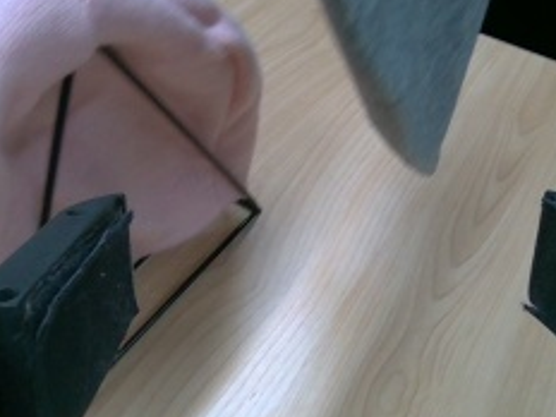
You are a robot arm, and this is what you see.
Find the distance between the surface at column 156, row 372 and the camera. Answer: 27.1 centimeters.
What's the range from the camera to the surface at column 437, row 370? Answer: 28.0 centimeters.
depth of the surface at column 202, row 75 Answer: 19.1 centimeters.
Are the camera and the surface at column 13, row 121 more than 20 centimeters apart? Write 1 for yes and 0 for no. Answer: 0
